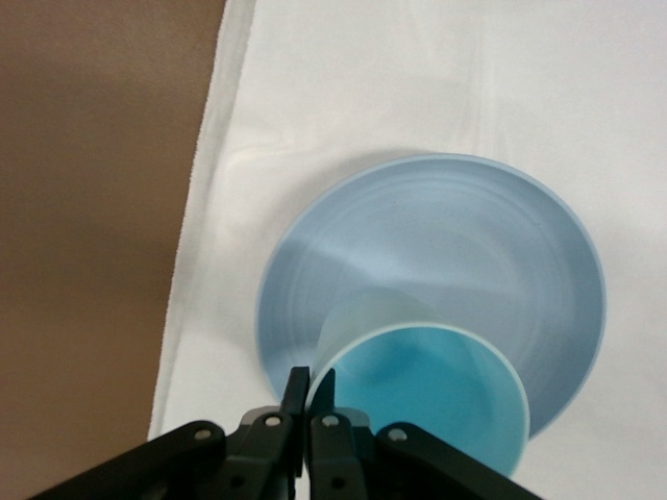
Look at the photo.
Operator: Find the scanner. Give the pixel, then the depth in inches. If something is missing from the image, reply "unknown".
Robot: unknown
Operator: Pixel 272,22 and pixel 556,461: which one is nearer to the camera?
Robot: Pixel 272,22
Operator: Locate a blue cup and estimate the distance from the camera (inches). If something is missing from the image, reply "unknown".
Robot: 426,390, 8.0 inches
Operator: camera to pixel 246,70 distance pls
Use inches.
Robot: 8.4 inches
